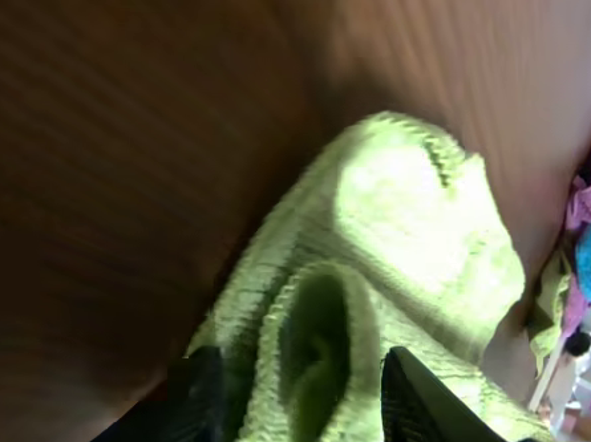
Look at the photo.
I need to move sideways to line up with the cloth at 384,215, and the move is 30 millimeters to the right.
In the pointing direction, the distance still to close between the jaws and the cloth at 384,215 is 59 millimeters.
